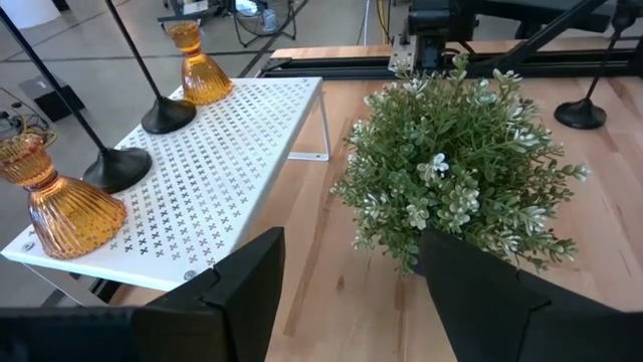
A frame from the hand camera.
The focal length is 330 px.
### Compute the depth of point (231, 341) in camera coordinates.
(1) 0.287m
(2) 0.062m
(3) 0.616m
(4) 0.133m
(2)

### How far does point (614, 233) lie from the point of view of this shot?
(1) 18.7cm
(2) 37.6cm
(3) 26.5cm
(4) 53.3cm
(2)

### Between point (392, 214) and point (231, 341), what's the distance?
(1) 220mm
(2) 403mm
(1)

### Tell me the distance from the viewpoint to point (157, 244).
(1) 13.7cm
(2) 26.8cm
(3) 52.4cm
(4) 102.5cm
(2)

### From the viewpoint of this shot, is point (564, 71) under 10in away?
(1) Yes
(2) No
(2)

